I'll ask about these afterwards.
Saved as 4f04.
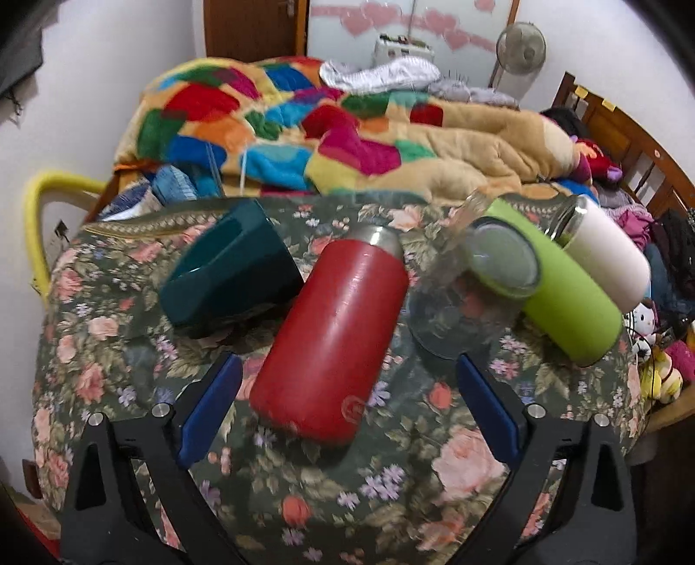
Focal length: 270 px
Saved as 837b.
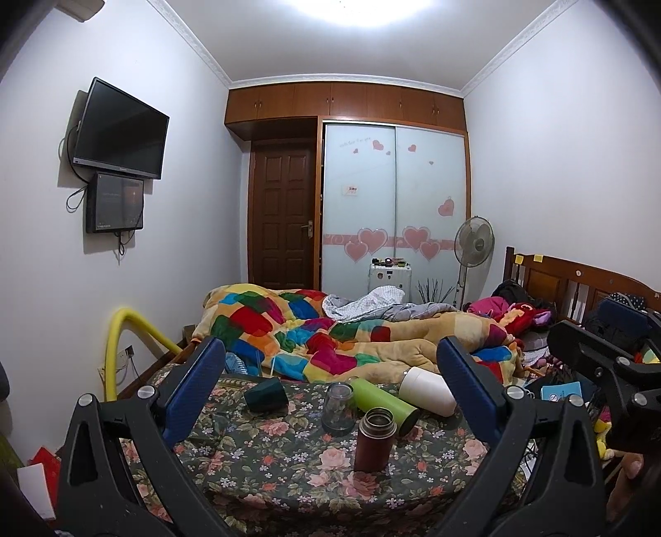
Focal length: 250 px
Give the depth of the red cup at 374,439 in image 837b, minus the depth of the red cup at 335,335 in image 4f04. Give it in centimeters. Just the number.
18.2
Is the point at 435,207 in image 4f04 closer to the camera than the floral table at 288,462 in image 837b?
Yes
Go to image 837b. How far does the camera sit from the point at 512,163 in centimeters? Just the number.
150.3
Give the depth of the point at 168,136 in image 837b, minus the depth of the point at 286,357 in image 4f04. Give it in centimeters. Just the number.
124.1
